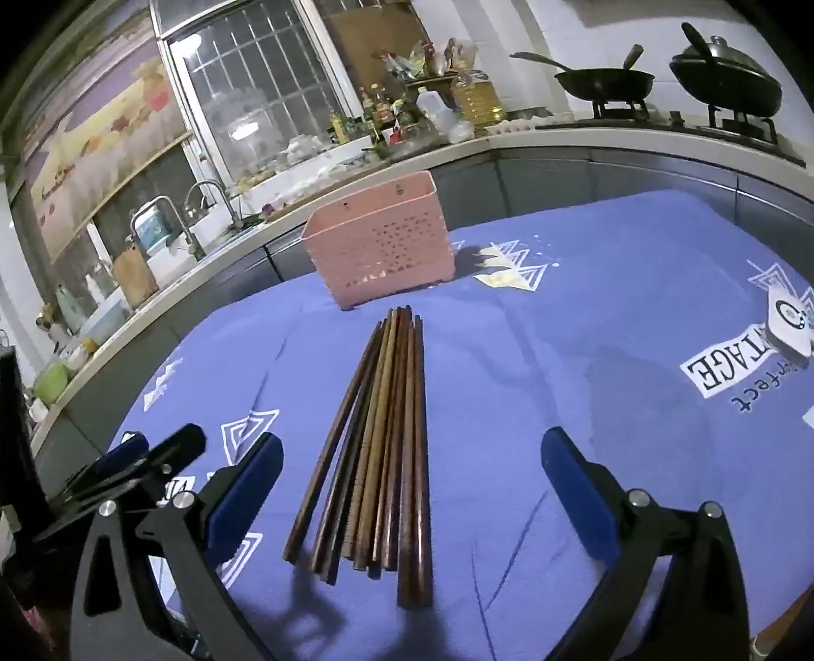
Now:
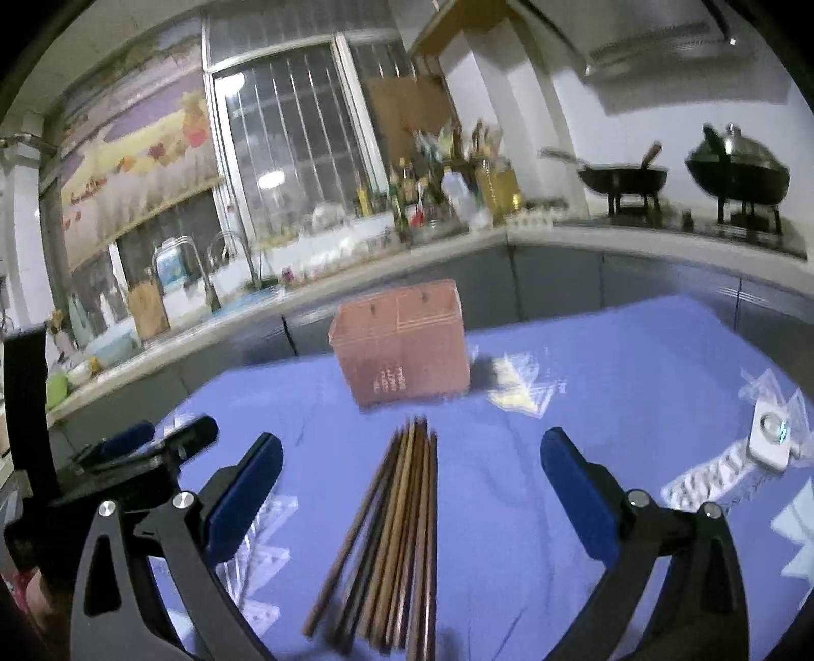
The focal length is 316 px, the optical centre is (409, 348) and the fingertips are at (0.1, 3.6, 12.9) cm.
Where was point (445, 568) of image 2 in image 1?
[437, 461]
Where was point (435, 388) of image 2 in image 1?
[419, 280]
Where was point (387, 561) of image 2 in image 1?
[371, 460]
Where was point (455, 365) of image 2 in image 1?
[436, 251]
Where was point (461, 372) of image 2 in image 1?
[444, 260]
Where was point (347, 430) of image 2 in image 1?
[329, 333]
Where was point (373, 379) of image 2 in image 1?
[352, 275]
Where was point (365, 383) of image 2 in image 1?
[344, 280]
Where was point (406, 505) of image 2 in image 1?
[390, 396]
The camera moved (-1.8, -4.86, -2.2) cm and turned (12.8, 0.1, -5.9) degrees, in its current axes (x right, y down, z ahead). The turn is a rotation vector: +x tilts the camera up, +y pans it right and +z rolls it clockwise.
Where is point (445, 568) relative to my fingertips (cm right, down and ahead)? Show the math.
Same point in image 1: (437, 461)
Lens distortion: too large to triangulate
Estimated depth ~ 18.5 cm
Right of the camera ~ 2.6 cm
Down from the camera ~ 15.8 cm
From the fingertips = (right, down, depth) - fingertips = (2.6, 15.8, 18.5) - (0.1, 3.6, 12.9) = (2.5, 12.2, 5.6) cm
Would closing now pinch that exact spot? no
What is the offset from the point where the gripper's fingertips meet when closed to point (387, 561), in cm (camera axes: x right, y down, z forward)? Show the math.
Same point in image 1: (371, 460)
Lens distortion: large, but it mostly cancels out here
With the camera's turn undone = (371, 460) rotated by (-12.8, -0.1, 5.9) degrees = (350, 542)
Parallax in x = 350 - 387 = -37 px
Pixels from centre = 350 - 409 = -59 px
Depth = (focal length * move right - pixels from centre * move ahead) / parallax = (316 * (-1.8) - (-59) * (-2.2)) / (-37) = (-568.8 - 129.8) / (-37) = -698.6 / (-37) = 18.9 cm
Right of the camera ~ -1.6 cm
Down from the camera ~ 15.3 cm
From the fingertips = (right, down, depth) - fingertips = (-1.6, 15.3, 18.9) - (0.1, 3.6, 12.9) = (-1.7, 11.7, 6.0) cm
Would closing now pinch that exact spot? no
